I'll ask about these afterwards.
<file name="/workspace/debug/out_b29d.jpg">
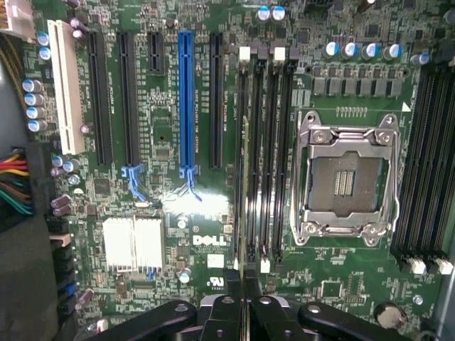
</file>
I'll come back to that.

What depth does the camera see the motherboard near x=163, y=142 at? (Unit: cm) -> The depth is 20.6 cm.
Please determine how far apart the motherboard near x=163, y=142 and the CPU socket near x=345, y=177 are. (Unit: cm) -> Close to 13.7 cm.
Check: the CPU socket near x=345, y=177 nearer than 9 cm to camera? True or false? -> false
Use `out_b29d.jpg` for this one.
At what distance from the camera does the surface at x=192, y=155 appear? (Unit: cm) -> I'd estimate 20.1 cm.
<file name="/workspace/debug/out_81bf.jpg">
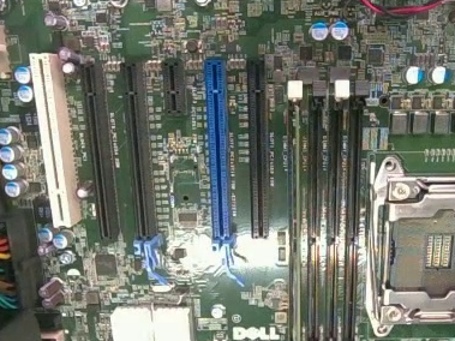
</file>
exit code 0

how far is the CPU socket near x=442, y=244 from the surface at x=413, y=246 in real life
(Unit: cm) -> Approximately 1.5 cm.
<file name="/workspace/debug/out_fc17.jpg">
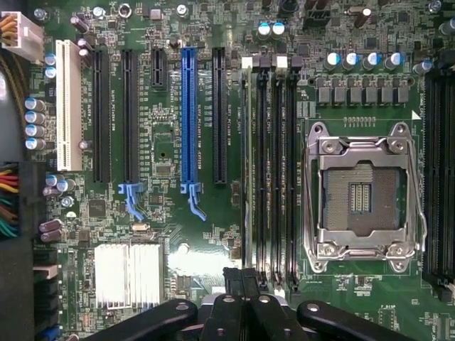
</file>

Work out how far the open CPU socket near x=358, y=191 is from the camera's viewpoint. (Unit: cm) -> Estimated at 18.9 cm.
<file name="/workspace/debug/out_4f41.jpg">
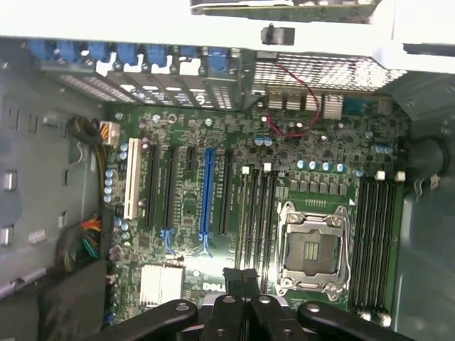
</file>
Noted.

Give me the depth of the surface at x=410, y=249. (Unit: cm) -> The camera is 28.2 cm from the surface at x=410, y=249.
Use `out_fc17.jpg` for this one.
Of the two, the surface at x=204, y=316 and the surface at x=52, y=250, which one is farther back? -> The surface at x=52, y=250, I'd say.
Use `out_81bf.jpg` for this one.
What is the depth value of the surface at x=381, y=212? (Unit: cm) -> Its depth is about 24.2 cm.
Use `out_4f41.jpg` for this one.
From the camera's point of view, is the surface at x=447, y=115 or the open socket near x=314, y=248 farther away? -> My answer is the open socket near x=314, y=248.
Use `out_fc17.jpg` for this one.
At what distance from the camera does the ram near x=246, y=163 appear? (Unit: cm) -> Depth: 19.2 cm.
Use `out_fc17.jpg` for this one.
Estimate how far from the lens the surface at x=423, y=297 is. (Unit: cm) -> Around 19.2 cm.
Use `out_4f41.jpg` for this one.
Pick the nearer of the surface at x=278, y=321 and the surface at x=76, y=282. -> the surface at x=278, y=321
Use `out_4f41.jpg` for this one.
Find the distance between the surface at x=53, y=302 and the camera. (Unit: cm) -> Approximately 21.1 cm.
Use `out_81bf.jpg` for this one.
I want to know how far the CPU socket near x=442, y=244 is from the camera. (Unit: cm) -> The camera is 24.1 cm from the CPU socket near x=442, y=244.
